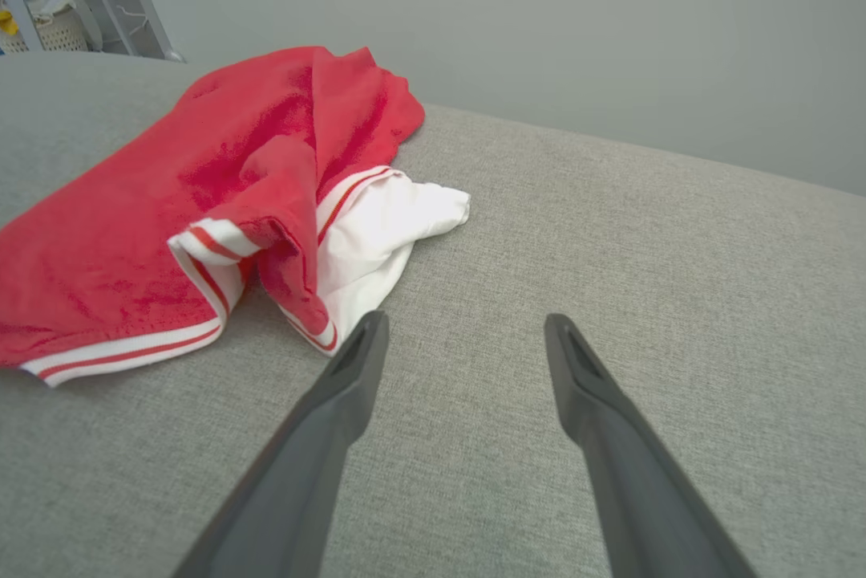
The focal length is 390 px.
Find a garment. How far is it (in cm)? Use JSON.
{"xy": [98, 319], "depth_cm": 16.8}
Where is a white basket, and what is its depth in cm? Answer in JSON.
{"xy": [62, 34], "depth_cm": 94.5}
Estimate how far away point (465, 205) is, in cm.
22.6
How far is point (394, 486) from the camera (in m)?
0.15
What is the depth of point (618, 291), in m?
0.21
